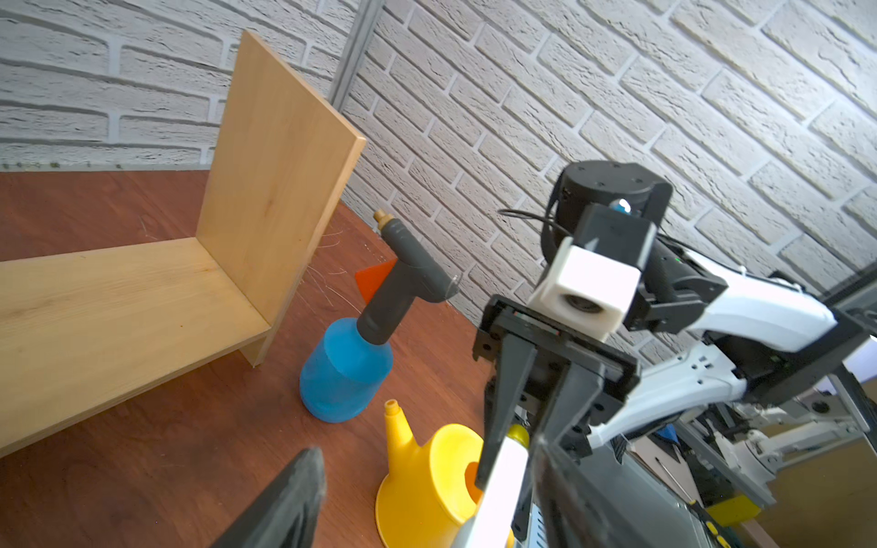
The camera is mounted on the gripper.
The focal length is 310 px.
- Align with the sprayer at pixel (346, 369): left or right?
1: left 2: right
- 1: left
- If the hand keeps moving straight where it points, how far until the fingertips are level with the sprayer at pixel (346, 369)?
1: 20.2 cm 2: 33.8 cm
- 1: 20.2 cm
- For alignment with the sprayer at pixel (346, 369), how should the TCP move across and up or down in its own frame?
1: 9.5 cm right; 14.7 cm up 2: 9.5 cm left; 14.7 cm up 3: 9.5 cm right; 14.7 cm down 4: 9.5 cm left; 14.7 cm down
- 4: 9.5 cm left; 14.7 cm down
